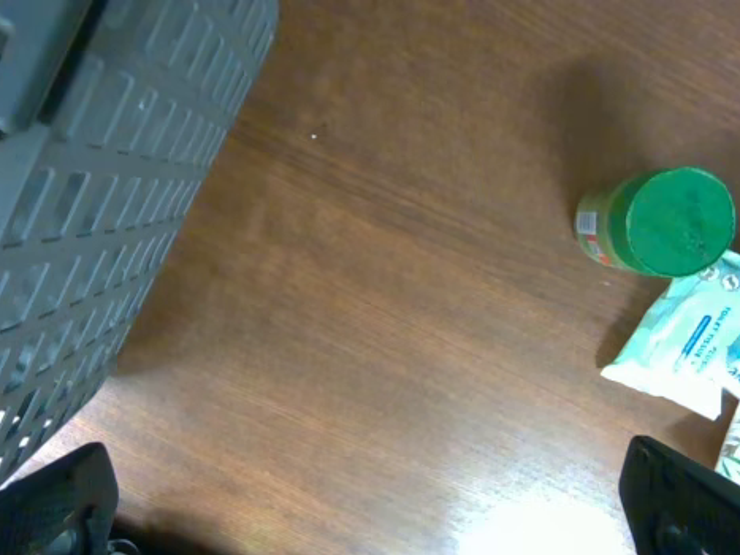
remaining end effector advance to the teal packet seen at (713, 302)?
0.237 m
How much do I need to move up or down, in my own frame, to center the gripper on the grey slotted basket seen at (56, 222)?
0.015 m up
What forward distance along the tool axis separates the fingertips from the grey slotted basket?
0.096 m
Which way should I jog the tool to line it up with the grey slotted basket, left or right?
Left
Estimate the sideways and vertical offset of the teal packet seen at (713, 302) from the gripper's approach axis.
0.232 m right, then 0.090 m down
